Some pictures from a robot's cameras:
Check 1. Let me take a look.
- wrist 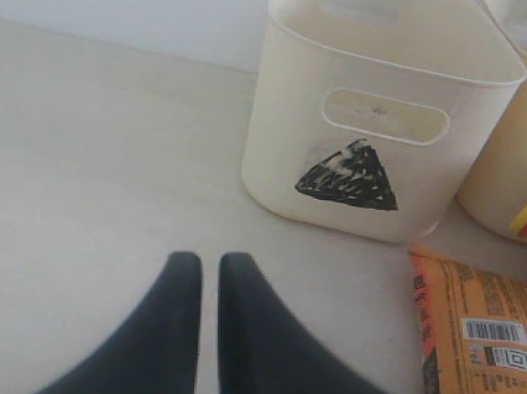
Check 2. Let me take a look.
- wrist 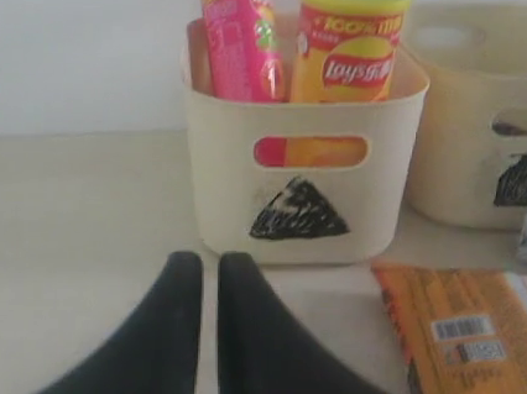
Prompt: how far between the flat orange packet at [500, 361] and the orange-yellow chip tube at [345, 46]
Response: 0.200 meters

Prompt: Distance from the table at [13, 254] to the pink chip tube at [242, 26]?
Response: 0.276 meters

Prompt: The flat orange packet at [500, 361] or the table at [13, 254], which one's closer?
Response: The flat orange packet

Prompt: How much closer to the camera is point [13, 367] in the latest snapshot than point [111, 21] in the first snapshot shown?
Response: 0.265 meters

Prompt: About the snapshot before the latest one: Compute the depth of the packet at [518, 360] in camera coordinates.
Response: 0.344 meters

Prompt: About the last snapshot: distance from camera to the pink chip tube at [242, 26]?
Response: 0.533 meters

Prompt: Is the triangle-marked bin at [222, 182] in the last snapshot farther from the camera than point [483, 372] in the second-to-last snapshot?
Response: Yep

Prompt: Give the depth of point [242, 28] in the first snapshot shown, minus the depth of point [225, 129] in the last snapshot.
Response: 0.246 meters

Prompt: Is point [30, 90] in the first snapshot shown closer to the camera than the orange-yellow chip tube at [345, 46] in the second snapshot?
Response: Nope

